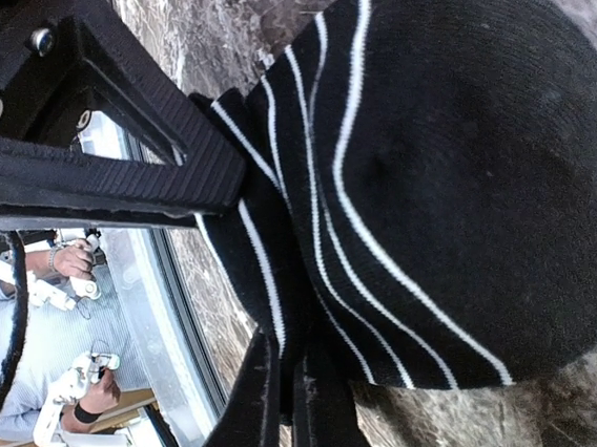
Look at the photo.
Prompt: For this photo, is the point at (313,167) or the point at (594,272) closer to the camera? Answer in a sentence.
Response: Comparing the point at (313,167) and the point at (594,272), the smaller distance from the camera belongs to the point at (594,272).

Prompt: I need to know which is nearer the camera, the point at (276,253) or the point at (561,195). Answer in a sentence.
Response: Of the point at (276,253) and the point at (561,195), the camera is closer to the point at (561,195).

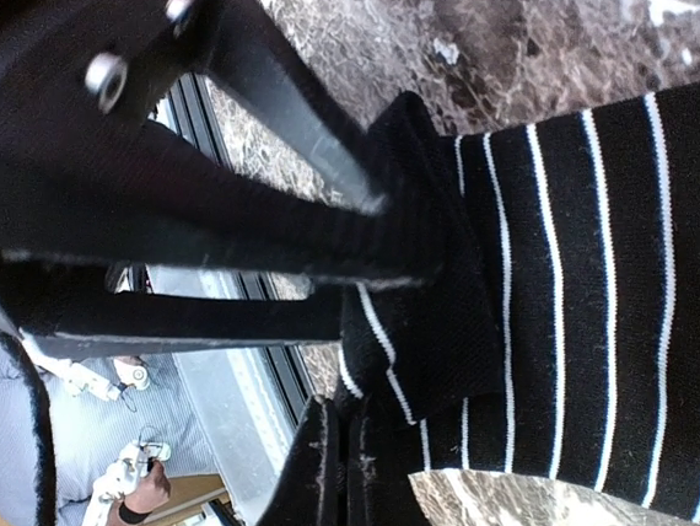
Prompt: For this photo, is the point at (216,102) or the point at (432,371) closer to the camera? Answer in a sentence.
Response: Comparing the point at (216,102) and the point at (432,371), the smaller distance from the camera belongs to the point at (432,371).

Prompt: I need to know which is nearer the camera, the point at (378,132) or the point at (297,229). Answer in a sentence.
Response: Of the point at (378,132) and the point at (297,229), the camera is closer to the point at (297,229).

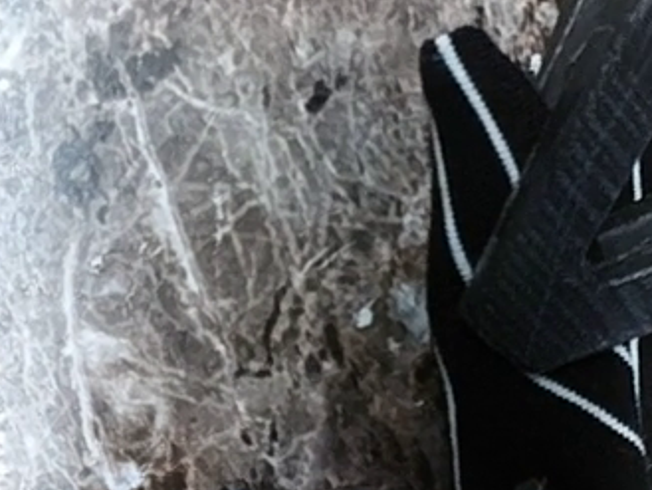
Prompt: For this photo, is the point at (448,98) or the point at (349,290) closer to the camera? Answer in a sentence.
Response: Comparing the point at (448,98) and the point at (349,290), the smaller distance from the camera belongs to the point at (448,98).

